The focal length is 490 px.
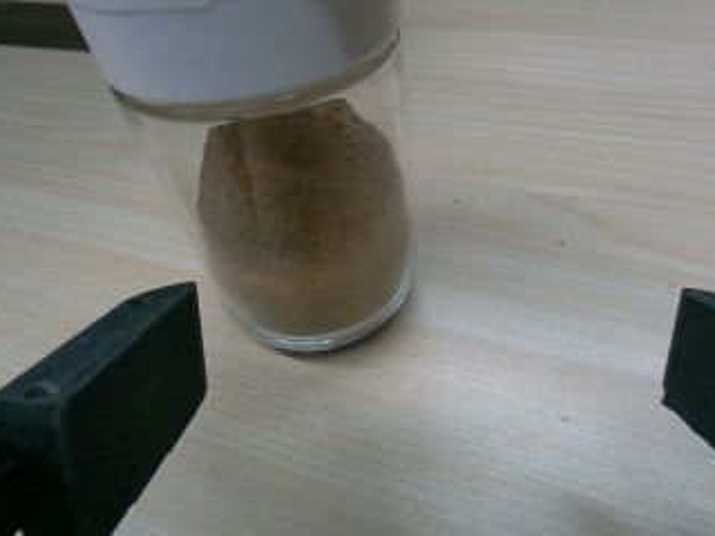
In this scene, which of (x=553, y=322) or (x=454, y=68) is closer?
(x=553, y=322)

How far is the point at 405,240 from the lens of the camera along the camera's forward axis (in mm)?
170

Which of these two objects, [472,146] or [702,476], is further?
[472,146]

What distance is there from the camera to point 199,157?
0.402 ft

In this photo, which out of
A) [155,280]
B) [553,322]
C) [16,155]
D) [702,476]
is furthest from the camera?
[16,155]

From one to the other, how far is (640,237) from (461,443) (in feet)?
0.409

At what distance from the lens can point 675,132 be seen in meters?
0.253

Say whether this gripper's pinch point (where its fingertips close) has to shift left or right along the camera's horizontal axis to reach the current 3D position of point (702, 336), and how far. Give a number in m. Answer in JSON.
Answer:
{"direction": "right", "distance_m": 0.046}

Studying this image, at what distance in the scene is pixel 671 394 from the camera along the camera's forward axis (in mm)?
92

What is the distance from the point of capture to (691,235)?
201 millimetres

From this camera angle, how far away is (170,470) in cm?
16.2

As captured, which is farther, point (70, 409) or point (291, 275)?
point (291, 275)

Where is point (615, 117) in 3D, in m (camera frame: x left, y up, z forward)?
(-0.151, 0.088, 0.272)

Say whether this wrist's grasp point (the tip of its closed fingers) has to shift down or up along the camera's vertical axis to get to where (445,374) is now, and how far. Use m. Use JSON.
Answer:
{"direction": "down", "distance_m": 0.031}

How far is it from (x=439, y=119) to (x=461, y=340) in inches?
6.44

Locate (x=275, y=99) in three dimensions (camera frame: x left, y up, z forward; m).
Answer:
(0.018, 0.038, 0.111)

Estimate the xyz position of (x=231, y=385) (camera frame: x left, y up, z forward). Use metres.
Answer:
(0.046, -0.043, 0.181)

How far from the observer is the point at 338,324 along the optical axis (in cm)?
17.1

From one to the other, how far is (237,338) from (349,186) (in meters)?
0.091

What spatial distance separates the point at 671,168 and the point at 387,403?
0.188 metres

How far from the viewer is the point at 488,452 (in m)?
0.150

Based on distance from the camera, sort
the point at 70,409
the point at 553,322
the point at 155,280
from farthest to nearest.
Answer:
1. the point at 155,280
2. the point at 553,322
3. the point at 70,409

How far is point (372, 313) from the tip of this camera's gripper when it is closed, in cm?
6.5

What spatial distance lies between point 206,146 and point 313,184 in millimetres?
28

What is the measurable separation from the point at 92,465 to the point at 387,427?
0.111 meters

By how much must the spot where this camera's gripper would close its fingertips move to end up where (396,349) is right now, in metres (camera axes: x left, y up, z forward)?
(0.002, -0.024, 0.070)

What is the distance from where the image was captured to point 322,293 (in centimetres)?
15.9
